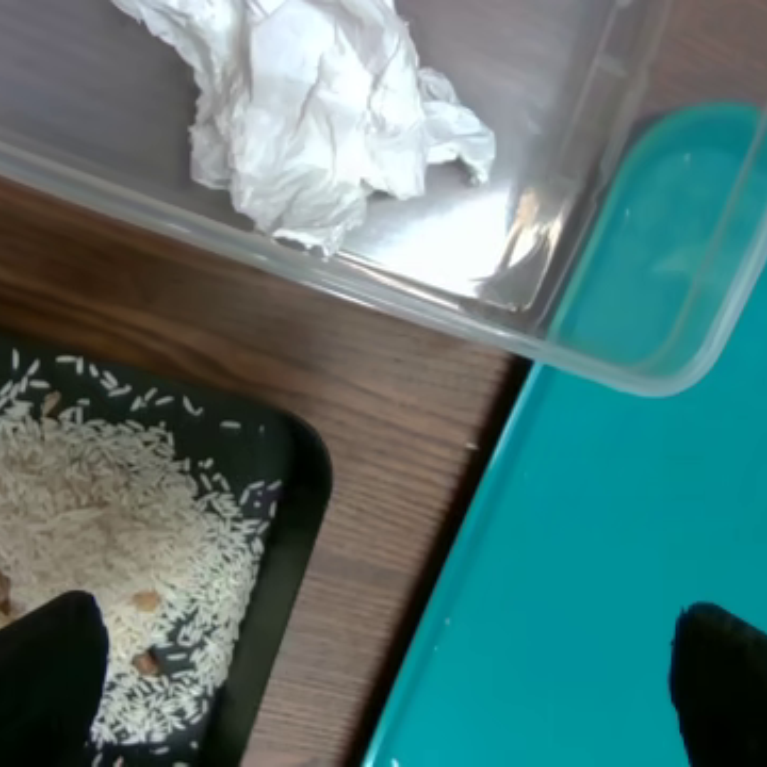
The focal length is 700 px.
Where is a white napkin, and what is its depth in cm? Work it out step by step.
Location: (327, 126)
Edge pixels: (193, 141), (410, 38)
Size in pixels = sqrt((410 - 193)^2 + (141 - 38)^2) = 240 px
Actual size: about 7.5 cm
Distance from the camera = focal length * actual size / size in pixels = 700 * 7.5 / 240 = 21.9 cm
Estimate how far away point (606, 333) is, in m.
0.282
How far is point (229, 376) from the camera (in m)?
0.260
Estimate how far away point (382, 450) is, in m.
0.277
